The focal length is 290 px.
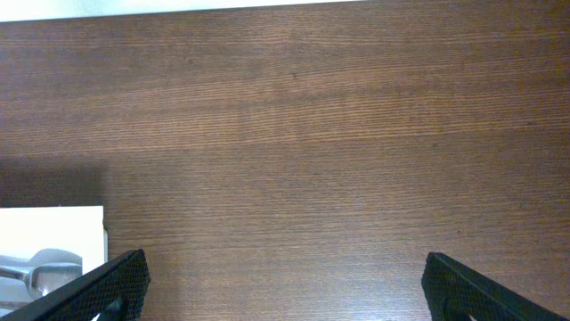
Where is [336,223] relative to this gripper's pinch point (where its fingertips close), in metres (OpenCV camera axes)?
(0.054, 0.029, 0.196)

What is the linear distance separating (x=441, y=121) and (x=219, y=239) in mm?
257

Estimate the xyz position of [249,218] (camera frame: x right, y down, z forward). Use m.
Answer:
(-0.033, 0.059, 0.293)

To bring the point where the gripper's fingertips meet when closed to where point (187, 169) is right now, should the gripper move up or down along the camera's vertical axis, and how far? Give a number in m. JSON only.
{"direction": "up", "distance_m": 0.024}

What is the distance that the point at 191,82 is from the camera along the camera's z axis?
0.306 m

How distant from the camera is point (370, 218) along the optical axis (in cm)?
29.0

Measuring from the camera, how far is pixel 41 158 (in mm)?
303

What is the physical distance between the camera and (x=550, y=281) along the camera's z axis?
0.281m

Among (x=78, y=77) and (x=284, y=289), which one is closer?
(x=284, y=289)

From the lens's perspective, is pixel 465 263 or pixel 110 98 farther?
pixel 110 98

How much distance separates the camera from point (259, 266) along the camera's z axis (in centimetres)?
28.9

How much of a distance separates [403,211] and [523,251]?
0.407 ft

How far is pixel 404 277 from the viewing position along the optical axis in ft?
0.933

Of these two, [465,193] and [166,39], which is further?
[166,39]

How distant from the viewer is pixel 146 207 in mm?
296

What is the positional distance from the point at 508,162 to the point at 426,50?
0.143 m

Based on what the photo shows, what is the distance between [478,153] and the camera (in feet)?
0.962

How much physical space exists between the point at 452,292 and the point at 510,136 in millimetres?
292

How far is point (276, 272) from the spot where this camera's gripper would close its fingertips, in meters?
0.208

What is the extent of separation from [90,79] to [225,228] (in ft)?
0.713

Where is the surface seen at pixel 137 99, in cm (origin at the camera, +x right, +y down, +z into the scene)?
(-15.4, -6.4, 30.6)

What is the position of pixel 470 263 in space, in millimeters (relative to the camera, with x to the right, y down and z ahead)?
(187, 103, 284)

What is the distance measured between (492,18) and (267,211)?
0.313 meters

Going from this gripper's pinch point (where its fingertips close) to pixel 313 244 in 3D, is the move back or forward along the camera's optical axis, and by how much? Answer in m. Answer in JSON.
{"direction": "forward", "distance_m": 0.194}

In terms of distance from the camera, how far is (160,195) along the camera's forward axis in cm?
29.7
